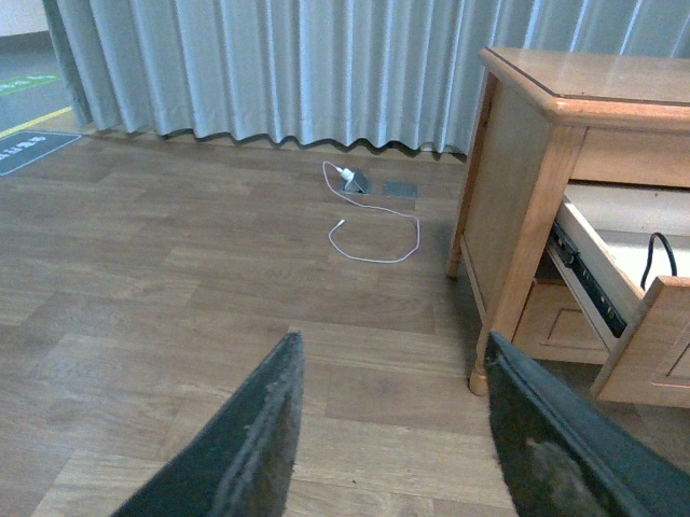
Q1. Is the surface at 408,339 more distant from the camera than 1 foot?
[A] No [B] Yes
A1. [B] Yes

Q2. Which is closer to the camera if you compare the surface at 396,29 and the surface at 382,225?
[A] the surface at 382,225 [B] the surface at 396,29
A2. [A] the surface at 382,225

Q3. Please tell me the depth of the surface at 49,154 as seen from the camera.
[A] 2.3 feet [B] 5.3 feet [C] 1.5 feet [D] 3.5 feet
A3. [B] 5.3 feet

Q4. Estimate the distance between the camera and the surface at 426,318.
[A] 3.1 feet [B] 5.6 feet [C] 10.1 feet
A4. [A] 3.1 feet

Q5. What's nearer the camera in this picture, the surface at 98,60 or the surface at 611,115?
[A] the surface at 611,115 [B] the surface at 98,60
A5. [A] the surface at 611,115

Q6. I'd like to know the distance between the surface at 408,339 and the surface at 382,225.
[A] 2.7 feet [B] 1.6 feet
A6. [B] 1.6 feet

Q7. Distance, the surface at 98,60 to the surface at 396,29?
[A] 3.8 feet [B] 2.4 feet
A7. [A] 3.8 feet

